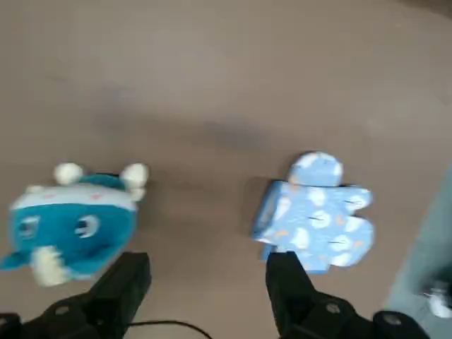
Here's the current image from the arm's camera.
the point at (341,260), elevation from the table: 1.2in
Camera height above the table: 18.6in
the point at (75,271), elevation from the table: 7.2in
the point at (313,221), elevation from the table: 1.4in
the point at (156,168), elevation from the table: 0.0in
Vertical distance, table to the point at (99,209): 6.1in
